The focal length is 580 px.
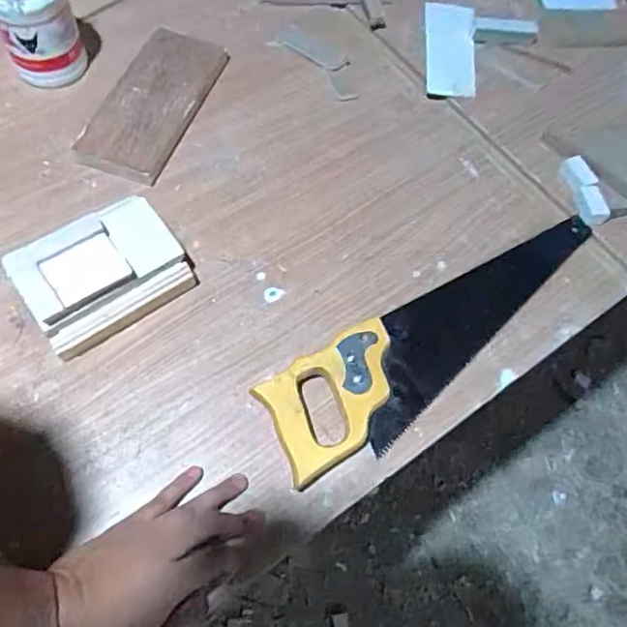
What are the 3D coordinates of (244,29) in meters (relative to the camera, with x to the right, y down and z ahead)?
(-0.087, -0.356, 0.730)

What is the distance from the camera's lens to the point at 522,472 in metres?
1.232

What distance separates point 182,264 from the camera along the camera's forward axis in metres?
0.550

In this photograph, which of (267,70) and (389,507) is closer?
(267,70)

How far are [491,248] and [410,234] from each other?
0.085m

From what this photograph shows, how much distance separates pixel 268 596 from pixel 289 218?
2.620 ft

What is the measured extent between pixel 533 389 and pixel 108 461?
1033 millimetres

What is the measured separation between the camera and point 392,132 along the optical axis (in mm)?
677

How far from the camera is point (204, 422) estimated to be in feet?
1.676

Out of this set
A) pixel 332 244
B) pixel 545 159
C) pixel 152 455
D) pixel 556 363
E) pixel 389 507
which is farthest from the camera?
pixel 556 363

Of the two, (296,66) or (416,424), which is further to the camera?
(296,66)

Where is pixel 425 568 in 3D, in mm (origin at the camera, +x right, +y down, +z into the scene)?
(221, 504, 1152)

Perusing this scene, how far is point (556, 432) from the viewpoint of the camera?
1.273 meters

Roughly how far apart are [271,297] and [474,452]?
83.2cm

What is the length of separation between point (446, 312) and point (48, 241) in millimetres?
377

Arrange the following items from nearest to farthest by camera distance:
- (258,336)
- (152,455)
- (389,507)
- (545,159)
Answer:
(152,455) → (258,336) → (545,159) → (389,507)

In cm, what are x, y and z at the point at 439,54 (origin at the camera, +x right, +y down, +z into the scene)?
(15.9, -32.7, 73.6)

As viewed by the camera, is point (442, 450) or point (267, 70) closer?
point (267, 70)

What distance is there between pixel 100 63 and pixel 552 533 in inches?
45.62

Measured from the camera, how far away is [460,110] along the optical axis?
704mm

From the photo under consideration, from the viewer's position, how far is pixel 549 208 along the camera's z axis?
0.636m

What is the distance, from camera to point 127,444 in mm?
498

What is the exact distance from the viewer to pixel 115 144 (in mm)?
621
